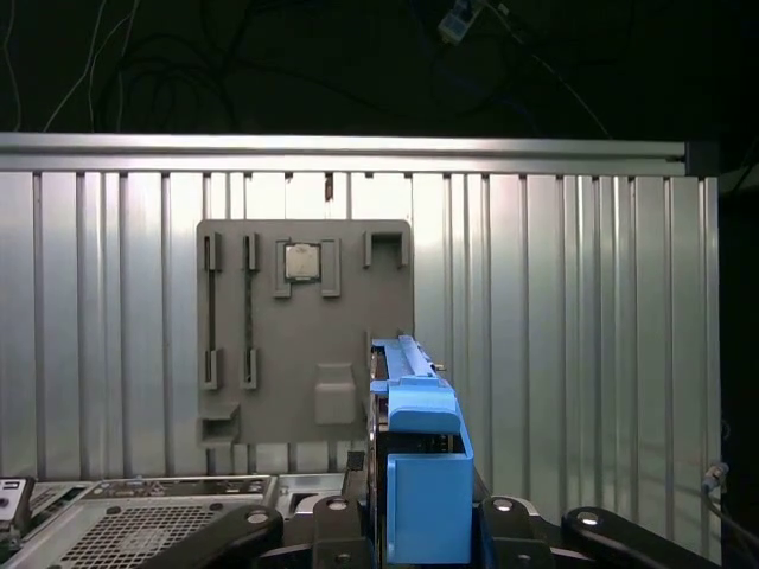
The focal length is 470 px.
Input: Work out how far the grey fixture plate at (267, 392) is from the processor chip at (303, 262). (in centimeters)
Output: 13.1 centimeters
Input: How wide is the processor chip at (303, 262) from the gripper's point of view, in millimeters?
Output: 33 millimeters
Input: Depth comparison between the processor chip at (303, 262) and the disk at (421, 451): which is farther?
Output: the processor chip
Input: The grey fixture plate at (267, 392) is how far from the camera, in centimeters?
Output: 45.4 centimeters
